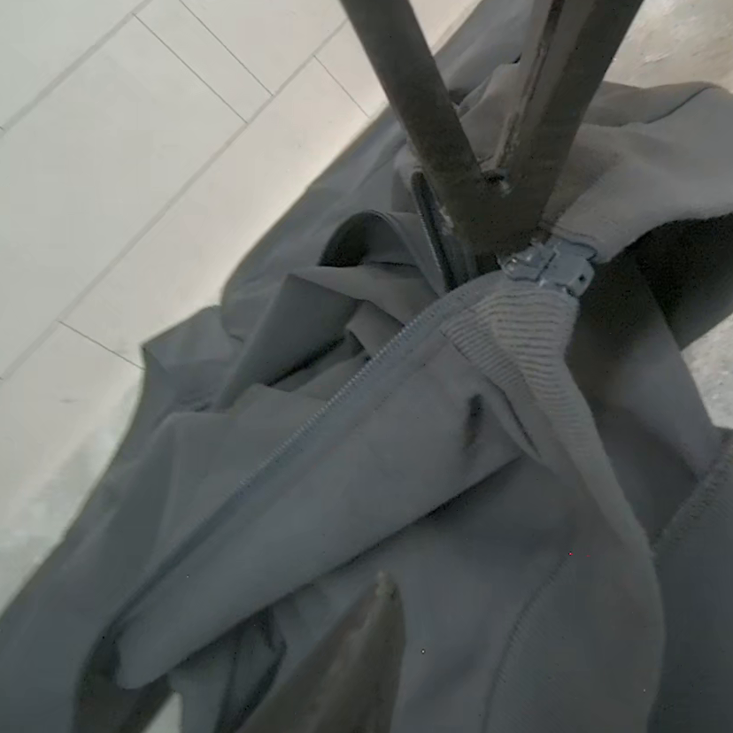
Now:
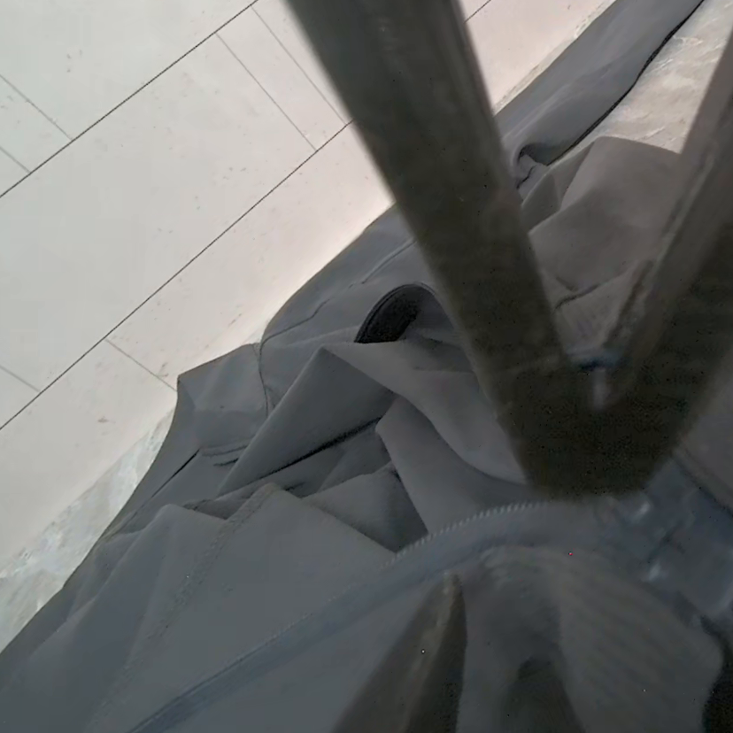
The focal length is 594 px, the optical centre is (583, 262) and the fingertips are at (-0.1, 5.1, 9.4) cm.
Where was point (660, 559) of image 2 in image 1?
[543, 276]
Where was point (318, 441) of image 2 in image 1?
[293, 360]
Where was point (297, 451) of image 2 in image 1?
[275, 371]
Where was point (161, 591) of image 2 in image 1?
[179, 477]
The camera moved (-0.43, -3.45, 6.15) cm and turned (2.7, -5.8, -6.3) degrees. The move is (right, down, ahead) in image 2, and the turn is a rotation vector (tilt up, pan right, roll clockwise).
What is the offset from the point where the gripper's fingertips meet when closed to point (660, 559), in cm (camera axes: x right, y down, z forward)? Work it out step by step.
Same point in image 1: (543, 276)
Lens distortion: small
With the camera's turn undone = (543, 276) rotated by (-2.7, 5.8, 6.3) degrees = (600, 303)
Shift in y = 303 - 559 = -256 px
Pixels from centre = 303 - 262 = 41 px
Depth = (focal length × move down - pixels from centre × move ahead) / shift = (594 × (-3.45) - 41 × 6.15) / (-256) = (-2049.3 - 252.15) / (-256) = -2301.45 / (-256) = 9.0 cm
Right of the camera ≈ 1.2 cm
Down from the camera ≈ 4.2 cm
Offset = (right, down, depth) - fingertips = (1.2, 4.2, 9.0) - (-0.1, 5.1, 9.4) = (1.3, -0.9, -0.4) cm
Would closing now pinch that exact spot? maybe
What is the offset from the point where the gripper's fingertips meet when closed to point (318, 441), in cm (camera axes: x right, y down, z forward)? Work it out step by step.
Same point in image 1: (293, 360)
Lens distortion: small
With the camera's turn undone = (293, 360) rotated by (-2.7, 5.8, 6.3) degrees = (352, 356)
Shift in y = 356 - 441 = -85 px
Pixels from centre = 356 - 262 = 94 px
Depth = (focal length × move down - pixels from centre × move ahead) / shift = (594 × (-3.45) - 94 × 6.15) / (-85) = (-2049.3 - 578.1) / (-85) = -2627.4 / (-85) = 30.9 cm
Right of the camera ≈ -13.7 cm
Down from the camera ≈ 8.6 cm
Offset = (right, down, depth) - fingertips = (-13.7, 8.6, 30.9) - (-0.1, 5.1, 9.4) = (-13.6, 3.5, 21.5) cm
Would closing now pinch that exact spot? no
